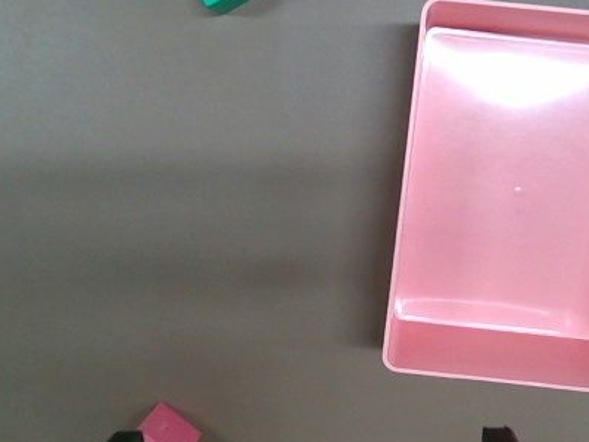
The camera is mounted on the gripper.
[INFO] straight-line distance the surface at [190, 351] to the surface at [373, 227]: 249 mm
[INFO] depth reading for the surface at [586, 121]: 527 mm
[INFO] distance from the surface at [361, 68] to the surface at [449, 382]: 347 mm
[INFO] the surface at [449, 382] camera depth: 609 mm
